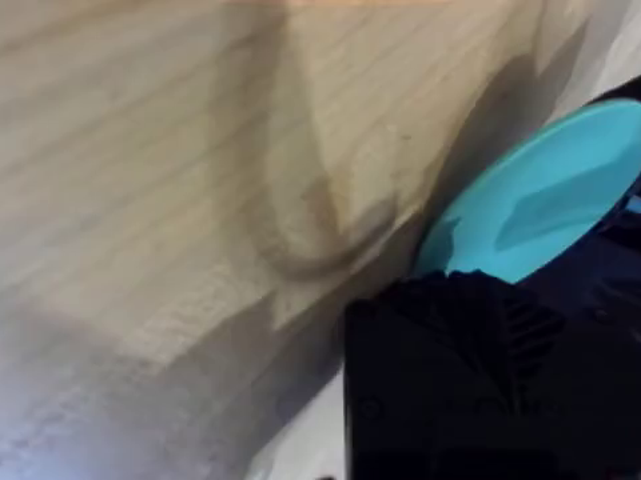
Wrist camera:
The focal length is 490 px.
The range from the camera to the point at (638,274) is 1.732 m.
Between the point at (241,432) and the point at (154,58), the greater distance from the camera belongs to the point at (241,432).
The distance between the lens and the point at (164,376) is 0.092 m.
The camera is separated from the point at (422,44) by 0.117 m.
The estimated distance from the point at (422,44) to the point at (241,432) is 0.110 m.
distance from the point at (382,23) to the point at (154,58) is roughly 0.055 m
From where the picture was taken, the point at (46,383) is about 0.070 m away.
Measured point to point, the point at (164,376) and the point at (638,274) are 2.025 m apart.
